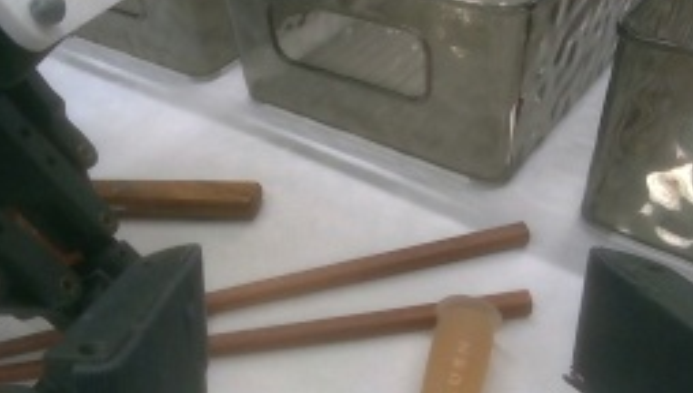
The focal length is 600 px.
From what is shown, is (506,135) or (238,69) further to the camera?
(238,69)

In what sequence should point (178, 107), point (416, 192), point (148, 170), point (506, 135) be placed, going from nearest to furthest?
point (506, 135) → point (416, 192) → point (148, 170) → point (178, 107)

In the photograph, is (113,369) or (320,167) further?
(320,167)

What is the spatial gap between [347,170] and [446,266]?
0.232ft

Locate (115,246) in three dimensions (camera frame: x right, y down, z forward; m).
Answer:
(-0.075, 0.017, 0.190)

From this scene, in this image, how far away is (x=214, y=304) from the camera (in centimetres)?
21.1

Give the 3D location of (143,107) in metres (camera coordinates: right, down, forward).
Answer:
(-0.111, -0.048, 0.326)

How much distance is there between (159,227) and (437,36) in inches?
5.36

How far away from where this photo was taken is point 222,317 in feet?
0.688

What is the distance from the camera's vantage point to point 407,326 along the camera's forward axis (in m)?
0.199

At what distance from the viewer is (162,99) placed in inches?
13.03

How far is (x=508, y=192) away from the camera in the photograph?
0.805 ft

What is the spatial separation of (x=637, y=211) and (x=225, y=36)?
233mm

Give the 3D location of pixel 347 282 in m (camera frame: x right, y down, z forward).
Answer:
(0.000, 0.032, 0.215)

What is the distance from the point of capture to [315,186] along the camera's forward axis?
0.853ft

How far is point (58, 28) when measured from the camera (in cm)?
10.9

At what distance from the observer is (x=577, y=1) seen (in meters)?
0.232

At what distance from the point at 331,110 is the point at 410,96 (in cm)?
4.9

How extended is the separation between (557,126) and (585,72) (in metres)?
0.027

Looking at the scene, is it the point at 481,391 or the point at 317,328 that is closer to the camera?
the point at 481,391

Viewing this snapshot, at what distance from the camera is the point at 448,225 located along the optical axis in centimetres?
23.4

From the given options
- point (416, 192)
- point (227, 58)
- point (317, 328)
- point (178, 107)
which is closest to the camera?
point (317, 328)

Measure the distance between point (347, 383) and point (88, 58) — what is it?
0.956 ft
